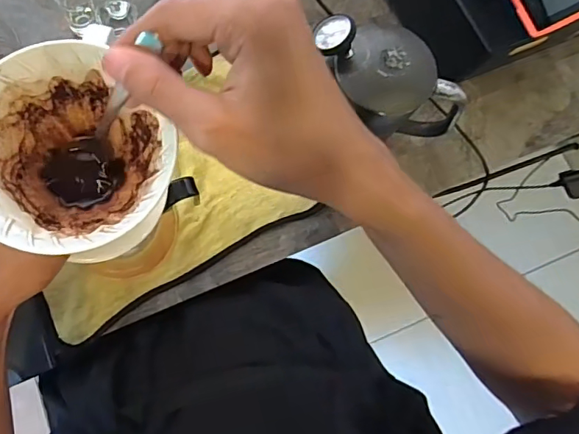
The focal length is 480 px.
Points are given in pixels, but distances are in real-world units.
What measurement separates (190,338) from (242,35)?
0.316m

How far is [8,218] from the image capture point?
22.2 centimetres

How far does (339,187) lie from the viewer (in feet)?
0.717

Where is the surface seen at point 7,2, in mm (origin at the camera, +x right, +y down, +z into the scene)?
(-327, -248, 487)

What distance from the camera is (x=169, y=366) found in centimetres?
41.0

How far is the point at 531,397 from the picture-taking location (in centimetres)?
34.4

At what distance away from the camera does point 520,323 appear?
307mm

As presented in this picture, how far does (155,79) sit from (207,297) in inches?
13.29

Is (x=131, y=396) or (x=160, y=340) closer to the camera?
(x=131, y=396)

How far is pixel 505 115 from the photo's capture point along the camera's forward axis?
2.007 ft

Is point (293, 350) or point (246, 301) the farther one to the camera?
point (246, 301)

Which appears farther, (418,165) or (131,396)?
(418,165)

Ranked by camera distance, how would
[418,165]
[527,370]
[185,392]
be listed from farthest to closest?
[418,165]
[185,392]
[527,370]

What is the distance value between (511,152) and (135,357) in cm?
46.3

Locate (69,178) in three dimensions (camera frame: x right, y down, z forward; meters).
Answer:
(-0.132, -0.022, 0.272)

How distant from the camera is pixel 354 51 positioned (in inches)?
16.92

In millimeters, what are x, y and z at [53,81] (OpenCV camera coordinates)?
(-133, -76, 248)

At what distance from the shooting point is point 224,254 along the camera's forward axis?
51.2cm

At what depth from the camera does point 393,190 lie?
23.2 cm

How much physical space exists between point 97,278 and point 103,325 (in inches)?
1.81

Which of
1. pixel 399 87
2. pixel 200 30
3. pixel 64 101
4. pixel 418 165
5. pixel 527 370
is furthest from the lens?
pixel 418 165

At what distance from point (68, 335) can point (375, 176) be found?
0.365 meters

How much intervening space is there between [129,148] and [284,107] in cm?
12.1
